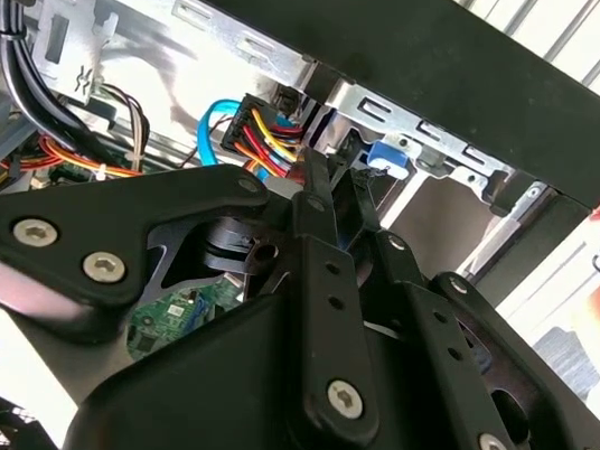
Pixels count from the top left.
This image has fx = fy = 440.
Depth reading at the surface at x=87, y=291 in inches? Answer: The surface at x=87, y=291 appears at a camera distance of 2.6 inches.
So how far is the surface at x=361, y=66 from the surface at x=109, y=183 in inches? Answer: In the real scene, the surface at x=361, y=66 and the surface at x=109, y=183 are separated by 3.6 inches, point to point.
Length of the straight line joining the surface at x=340, y=316 and the surface at x=87, y=291 in inches? Answer: A straight line from the surface at x=340, y=316 to the surface at x=87, y=291 would be 1.7 inches long.
what depth is the surface at x=340, y=316 at
Use inches. Answer: The surface at x=340, y=316 has a depth from the camera of 3.2 inches.
What distance separates the surface at x=111, y=30 from the camera in inches? Answer: In camera coordinates, the surface at x=111, y=30 has a depth of 9.3 inches.
Camera distance of the surface at x=409, y=57 in inches? Answer: The z-distance from the camera to the surface at x=409, y=57 is 5.6 inches.
